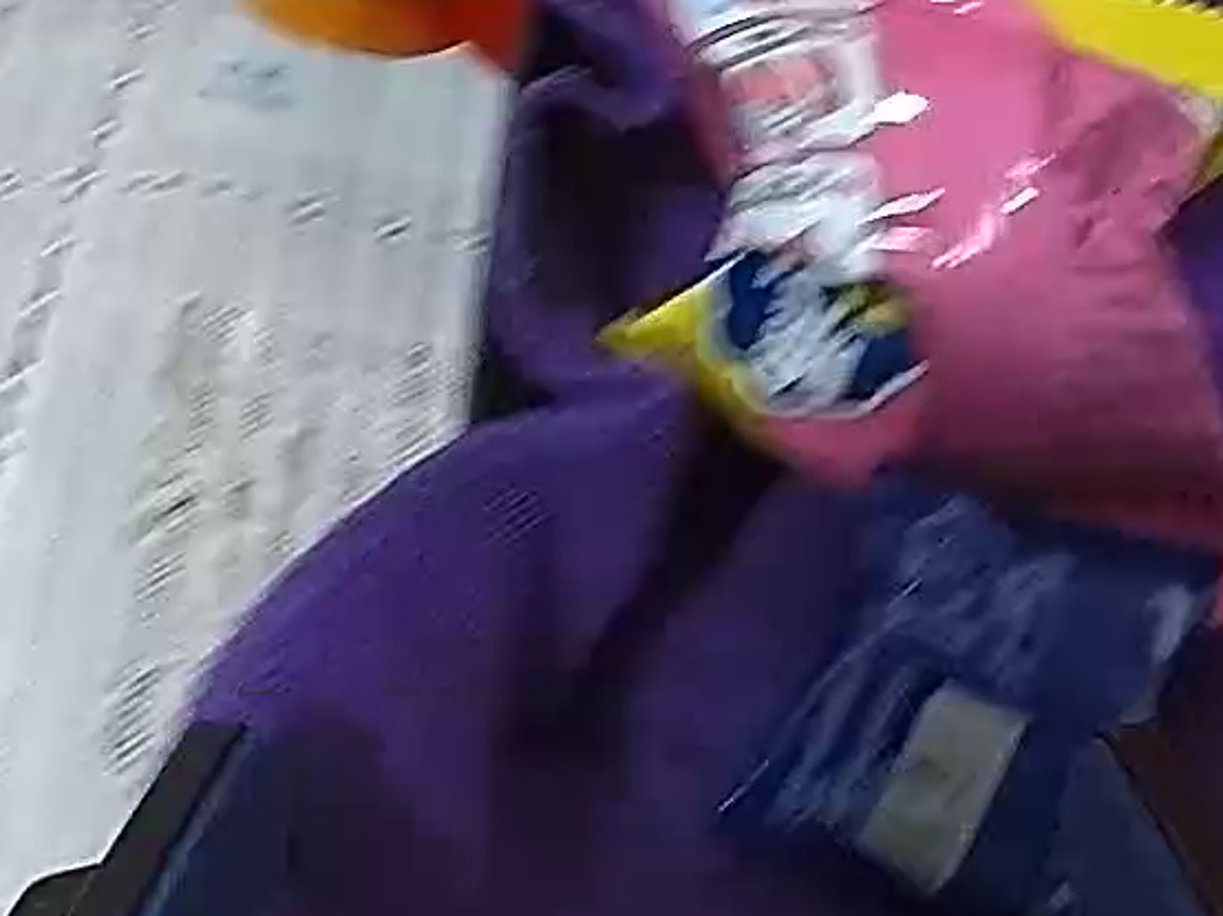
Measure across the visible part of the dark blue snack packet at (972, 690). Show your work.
Real size ≈ 5.0 cm
Opposite edges: (898, 885), (1036, 524)
Apparent size = √((1036 − 898)² + (885 − 524)²) = 386 px
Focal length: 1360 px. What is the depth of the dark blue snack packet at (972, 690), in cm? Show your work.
Depth = focal length × real size / apparent size = 1360 × 5.0 / 386 = 17.6 cm
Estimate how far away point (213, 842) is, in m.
0.10
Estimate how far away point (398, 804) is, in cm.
12.8
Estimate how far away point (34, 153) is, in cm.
21.5
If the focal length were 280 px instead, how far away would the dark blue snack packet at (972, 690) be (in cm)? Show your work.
Depth = focal length × real size / apparent size = 280 × 5.0 / 386 = 3.6 cm
